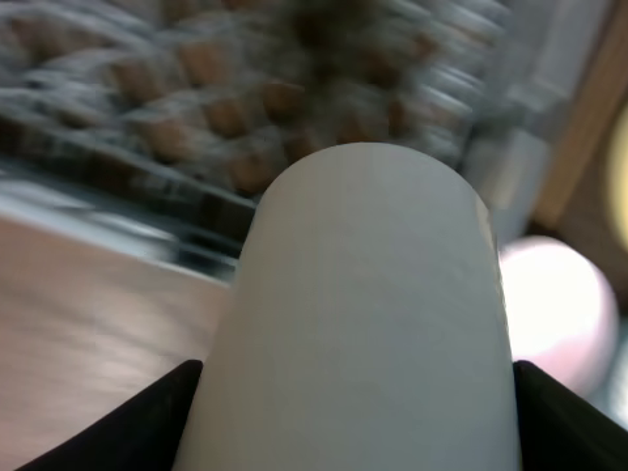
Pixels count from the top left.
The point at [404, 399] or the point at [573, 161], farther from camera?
The point at [573, 161].
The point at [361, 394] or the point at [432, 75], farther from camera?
The point at [432, 75].
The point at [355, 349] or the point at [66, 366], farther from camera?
The point at [66, 366].
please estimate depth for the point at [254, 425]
About 0.063 meters.
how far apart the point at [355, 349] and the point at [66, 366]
About 0.273 meters.
